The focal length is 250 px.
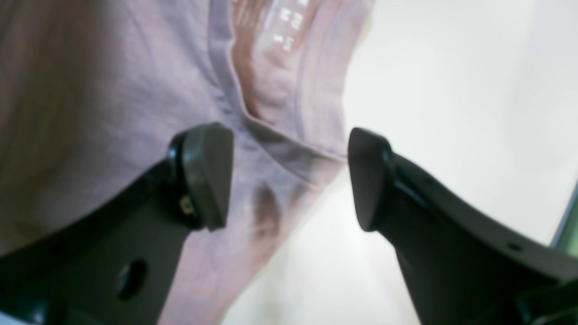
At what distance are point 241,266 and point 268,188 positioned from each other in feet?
0.188

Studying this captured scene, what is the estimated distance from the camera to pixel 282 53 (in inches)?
5.79

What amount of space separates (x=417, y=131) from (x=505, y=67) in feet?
0.289

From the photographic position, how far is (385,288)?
18.7 centimetres

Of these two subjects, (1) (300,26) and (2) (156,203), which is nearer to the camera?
(2) (156,203)

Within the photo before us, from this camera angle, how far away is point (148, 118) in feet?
0.474

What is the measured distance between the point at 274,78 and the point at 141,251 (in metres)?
0.116

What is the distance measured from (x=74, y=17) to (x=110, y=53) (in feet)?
0.071

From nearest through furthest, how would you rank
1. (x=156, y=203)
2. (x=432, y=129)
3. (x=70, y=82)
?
1. (x=156, y=203)
2. (x=70, y=82)
3. (x=432, y=129)

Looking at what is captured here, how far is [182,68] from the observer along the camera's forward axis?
0.139 metres

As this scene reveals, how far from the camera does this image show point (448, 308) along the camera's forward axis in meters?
0.062

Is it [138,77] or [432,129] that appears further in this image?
[432,129]

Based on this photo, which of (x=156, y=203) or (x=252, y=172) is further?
(x=252, y=172)

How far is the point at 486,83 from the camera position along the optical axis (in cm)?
19.1

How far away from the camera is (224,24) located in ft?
0.413

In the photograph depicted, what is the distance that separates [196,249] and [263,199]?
5.3cm

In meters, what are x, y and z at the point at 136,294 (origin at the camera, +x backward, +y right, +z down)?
(-0.064, -0.040, 0.034)

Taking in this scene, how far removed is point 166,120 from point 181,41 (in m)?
0.045

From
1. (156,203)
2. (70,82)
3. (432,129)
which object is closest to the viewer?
(156,203)

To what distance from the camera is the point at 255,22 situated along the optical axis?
0.452 ft

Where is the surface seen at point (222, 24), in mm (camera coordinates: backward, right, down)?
(-126, -35, -71)

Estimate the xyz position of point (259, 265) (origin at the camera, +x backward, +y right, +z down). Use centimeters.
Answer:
(-17.3, -2.1, 7.2)

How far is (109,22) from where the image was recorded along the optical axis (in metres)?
0.128
